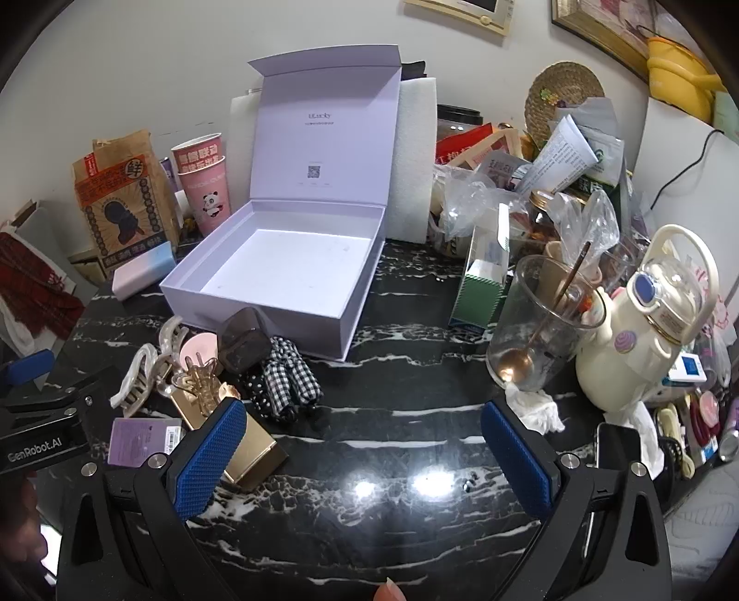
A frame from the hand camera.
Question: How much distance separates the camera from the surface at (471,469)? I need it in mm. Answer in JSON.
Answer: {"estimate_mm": 196}

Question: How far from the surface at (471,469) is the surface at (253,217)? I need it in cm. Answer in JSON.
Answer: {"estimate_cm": 45.8}

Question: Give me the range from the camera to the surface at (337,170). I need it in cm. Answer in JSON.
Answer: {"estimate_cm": 37.1}

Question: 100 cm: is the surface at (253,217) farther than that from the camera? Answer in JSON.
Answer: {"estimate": false}

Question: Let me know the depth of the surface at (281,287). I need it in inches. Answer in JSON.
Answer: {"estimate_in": 13.5}

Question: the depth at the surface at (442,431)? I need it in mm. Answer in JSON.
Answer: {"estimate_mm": 221}

